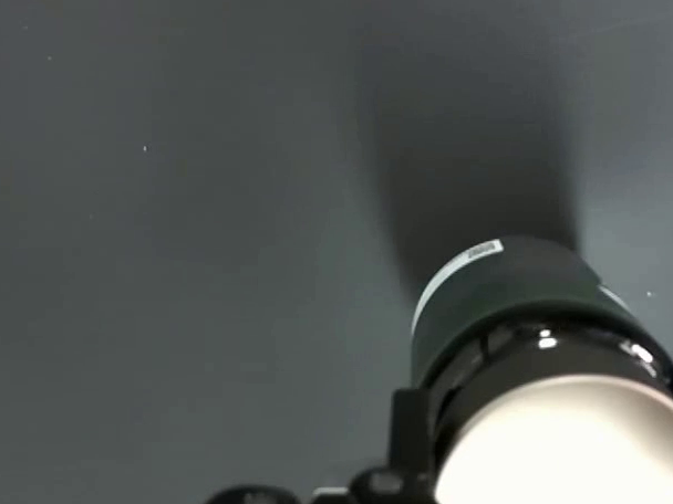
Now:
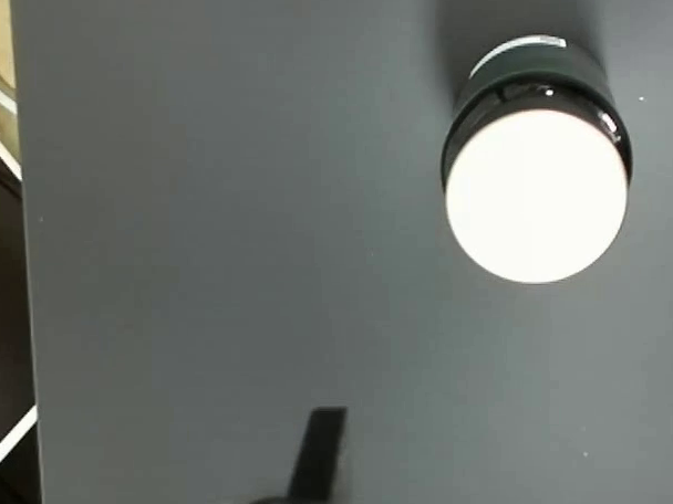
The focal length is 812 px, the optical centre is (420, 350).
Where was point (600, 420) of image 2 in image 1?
out of view
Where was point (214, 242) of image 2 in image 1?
[171, 497]
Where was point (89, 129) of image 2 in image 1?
[14, 388]
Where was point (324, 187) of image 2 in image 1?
[294, 423]
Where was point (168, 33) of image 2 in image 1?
[96, 276]
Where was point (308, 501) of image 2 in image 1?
on the gripper
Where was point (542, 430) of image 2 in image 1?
out of view
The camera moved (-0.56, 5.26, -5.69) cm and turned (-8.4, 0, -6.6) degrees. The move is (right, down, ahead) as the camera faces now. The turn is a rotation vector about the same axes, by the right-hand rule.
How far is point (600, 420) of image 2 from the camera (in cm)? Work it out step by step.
Match in image 1: out of view, so can't triangulate
Estimated depth ≈ 42.7 cm
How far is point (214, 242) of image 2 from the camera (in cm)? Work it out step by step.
Match in image 1: (171, 497)
Lens distortion: small
Without the rotation = (171, 497) rotated by (8.4, 0, 6.6) degrees = (166, 348)
Disparity in y = 348 − 242 = 106 px
Pixels from centre = 348 − 350 = -2 px
Depth = (focal length × move down − pixels from centre × move ahead) ÷ disparity = (812 × 5.26 − (-2) × (-5.69)) ÷ 106 = (4271.12 − 11.38) ÷ 106 = 4259.74 ÷ 106 = 40.2 cm
